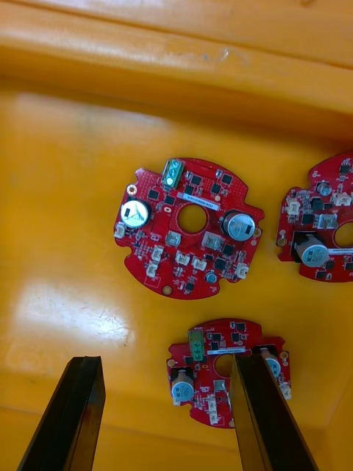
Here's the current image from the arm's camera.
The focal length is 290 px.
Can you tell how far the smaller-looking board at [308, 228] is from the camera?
18.1 centimetres.
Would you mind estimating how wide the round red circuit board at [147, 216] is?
9.0 centimetres.
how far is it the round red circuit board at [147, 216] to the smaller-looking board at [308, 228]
10.1 centimetres.
